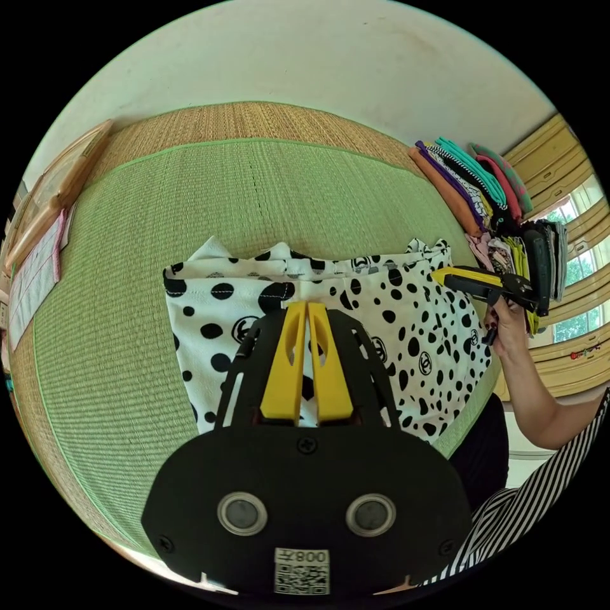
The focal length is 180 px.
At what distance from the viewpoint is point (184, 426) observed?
0.227 metres

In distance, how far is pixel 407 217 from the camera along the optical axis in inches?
21.06

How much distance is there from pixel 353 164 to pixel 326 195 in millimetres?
266

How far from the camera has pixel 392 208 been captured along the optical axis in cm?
51.5

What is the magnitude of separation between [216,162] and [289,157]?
8.49 inches

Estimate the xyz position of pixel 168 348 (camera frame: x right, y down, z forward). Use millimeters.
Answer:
(-235, 65, 247)

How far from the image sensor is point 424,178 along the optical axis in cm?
75.3

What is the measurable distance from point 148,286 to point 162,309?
2.21 inches

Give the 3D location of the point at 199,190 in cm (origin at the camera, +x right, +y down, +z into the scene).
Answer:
(-24.9, -27.6, 31.6)

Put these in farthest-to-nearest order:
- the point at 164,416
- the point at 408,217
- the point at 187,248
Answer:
the point at 408,217 → the point at 187,248 → the point at 164,416

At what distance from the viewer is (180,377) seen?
250mm

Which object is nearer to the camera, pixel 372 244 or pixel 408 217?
pixel 372 244

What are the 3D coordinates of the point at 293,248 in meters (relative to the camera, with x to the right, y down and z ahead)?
(-0.026, -0.127, 0.358)

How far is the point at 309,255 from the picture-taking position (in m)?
0.368

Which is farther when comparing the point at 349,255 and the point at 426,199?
the point at 426,199

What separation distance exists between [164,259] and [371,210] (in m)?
0.546

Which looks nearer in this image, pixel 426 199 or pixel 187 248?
pixel 187 248

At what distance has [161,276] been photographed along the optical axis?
263mm

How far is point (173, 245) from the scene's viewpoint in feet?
0.913

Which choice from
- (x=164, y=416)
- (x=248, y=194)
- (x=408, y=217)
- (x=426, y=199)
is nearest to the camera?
(x=164, y=416)

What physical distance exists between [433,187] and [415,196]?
1.292 feet

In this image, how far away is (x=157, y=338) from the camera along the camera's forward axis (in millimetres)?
243

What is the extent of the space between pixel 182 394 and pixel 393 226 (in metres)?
0.678
